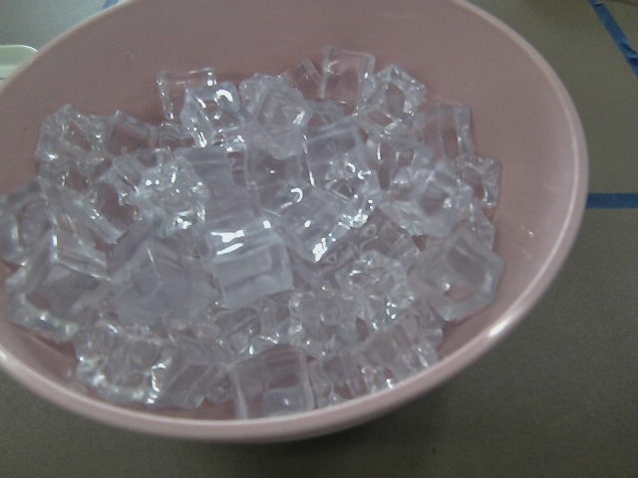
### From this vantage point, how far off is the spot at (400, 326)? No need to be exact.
15 cm

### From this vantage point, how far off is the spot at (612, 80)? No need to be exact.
31 cm

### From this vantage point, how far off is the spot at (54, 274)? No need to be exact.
14 cm

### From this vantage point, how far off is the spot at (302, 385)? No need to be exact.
15 cm

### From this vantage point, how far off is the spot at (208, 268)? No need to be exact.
16 cm

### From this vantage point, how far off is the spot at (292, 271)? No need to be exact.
17 cm

